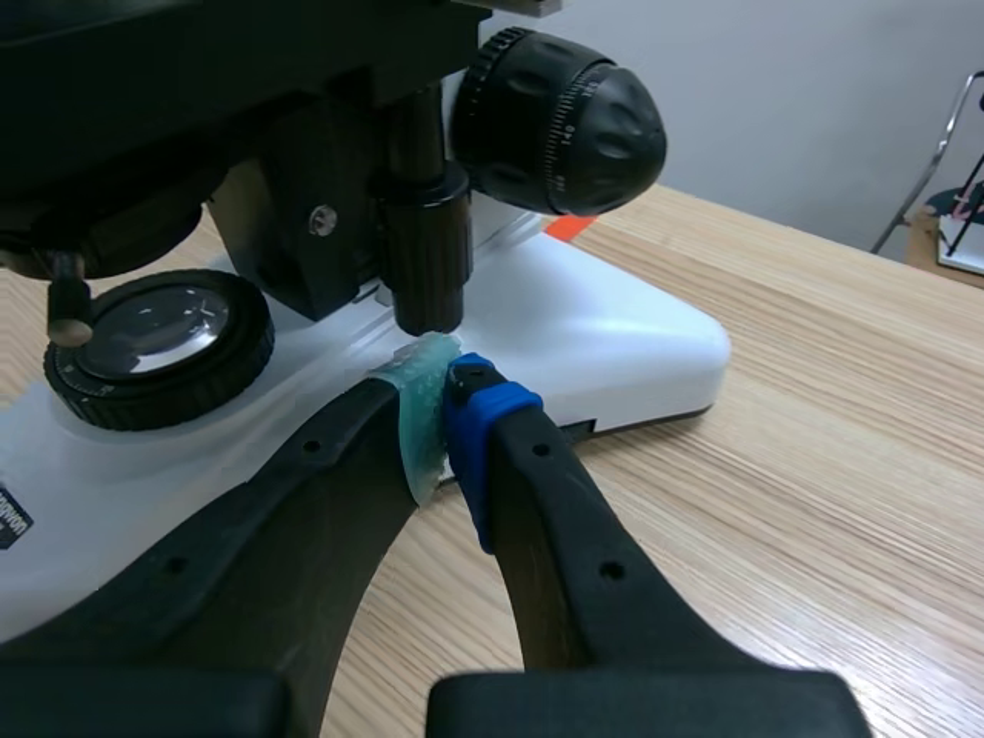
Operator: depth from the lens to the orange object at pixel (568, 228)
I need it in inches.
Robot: 15.2
